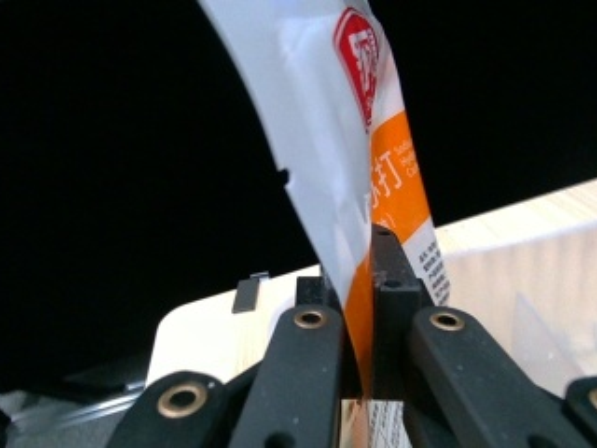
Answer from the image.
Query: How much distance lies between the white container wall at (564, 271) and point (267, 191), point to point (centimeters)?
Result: It comes to 61.0 centimeters.
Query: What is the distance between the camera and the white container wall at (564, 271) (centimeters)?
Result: I'd estimate 22.9 centimeters.
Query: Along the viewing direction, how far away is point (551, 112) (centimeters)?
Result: Its depth is about 75.0 centimeters.
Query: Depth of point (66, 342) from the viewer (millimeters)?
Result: Somewhere near 971 millimeters.
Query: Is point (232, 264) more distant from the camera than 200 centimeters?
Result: No.
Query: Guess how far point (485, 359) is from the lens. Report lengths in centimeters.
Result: Depth: 6.0 centimeters.
